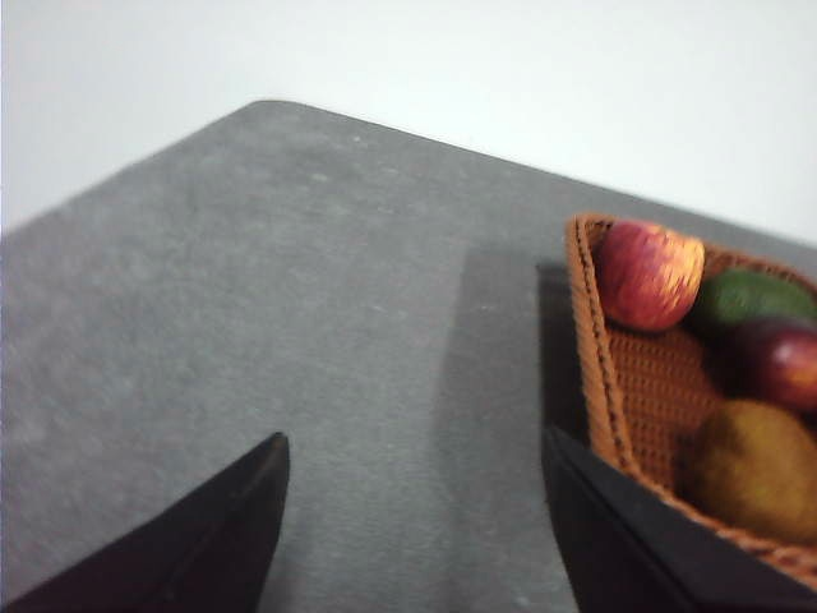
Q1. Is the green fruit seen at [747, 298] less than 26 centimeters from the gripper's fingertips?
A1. No.

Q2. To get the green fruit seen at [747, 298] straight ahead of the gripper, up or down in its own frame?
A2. Down.

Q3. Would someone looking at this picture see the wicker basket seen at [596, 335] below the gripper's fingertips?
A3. No.

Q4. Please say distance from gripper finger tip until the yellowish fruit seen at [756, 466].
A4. 20.3 centimeters.

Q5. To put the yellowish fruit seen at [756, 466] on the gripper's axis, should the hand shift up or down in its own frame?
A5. Down.

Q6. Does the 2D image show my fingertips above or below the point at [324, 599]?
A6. Above.

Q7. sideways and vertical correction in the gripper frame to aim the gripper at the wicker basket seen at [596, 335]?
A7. Right 9.2 centimeters, down 4.8 centimeters.

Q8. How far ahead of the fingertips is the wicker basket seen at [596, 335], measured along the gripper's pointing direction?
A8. 17.2 centimeters.

